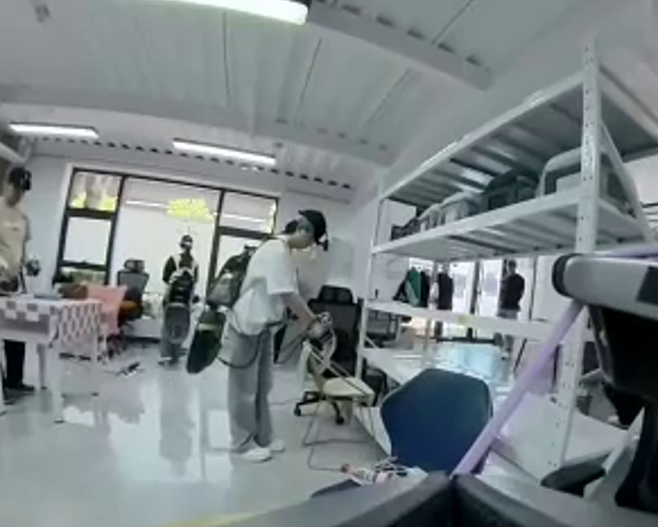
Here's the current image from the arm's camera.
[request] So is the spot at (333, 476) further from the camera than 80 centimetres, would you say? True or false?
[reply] true
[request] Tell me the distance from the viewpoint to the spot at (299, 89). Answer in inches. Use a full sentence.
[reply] From where the picture was taken, the spot at (299, 89) is about 134.4 inches away.
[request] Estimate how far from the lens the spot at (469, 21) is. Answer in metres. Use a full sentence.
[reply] Measured from the camera, the spot at (469, 21) is 1.992 metres away.
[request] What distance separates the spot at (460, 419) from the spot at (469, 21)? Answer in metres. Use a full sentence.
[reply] The straight-line distance between the spot at (460, 419) and the spot at (469, 21) is 2.471 metres.
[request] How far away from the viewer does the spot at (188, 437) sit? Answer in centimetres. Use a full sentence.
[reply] From the viewpoint of this photo, the spot at (188, 437) is 244.0 centimetres away.
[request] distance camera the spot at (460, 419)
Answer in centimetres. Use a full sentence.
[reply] The distance from the camera to the spot at (460, 419) is 103.7 centimetres.
